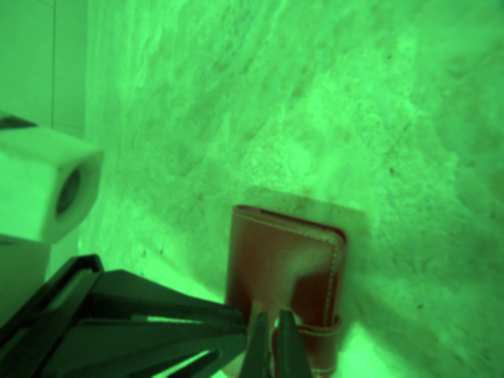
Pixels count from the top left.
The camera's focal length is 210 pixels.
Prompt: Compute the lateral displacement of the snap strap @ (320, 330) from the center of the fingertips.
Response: 21 millimetres to the right.

